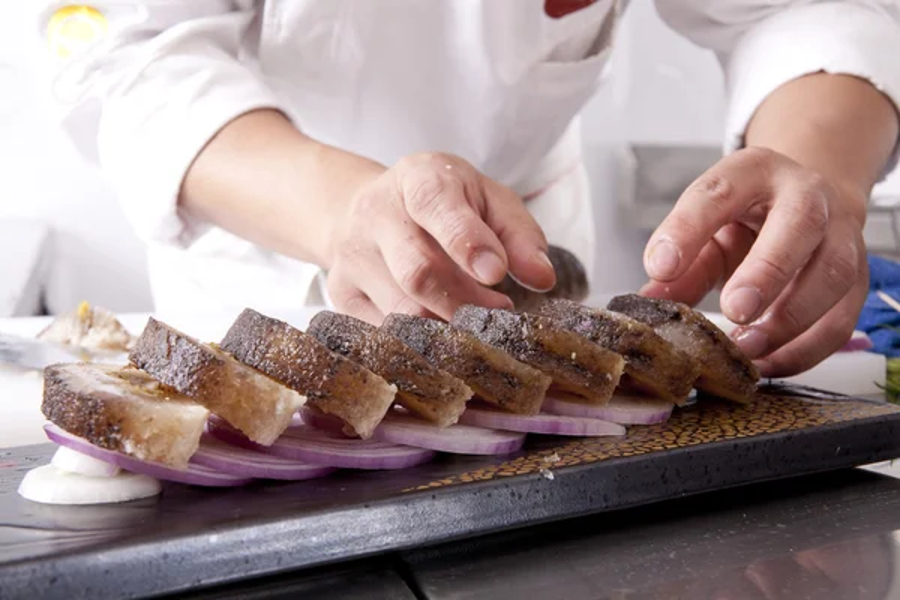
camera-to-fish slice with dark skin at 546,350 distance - 49.0 cm
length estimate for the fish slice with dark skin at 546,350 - 6.0 cm
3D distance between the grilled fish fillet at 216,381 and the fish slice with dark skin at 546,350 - 11.9 cm
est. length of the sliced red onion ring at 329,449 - 7.1 cm
